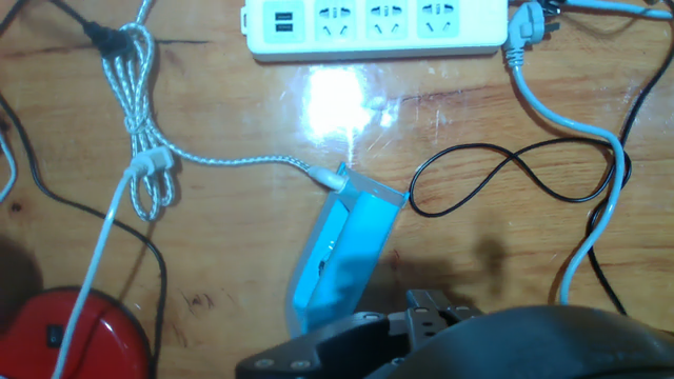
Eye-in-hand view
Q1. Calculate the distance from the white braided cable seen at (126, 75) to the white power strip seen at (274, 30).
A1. 13.6 centimetres.

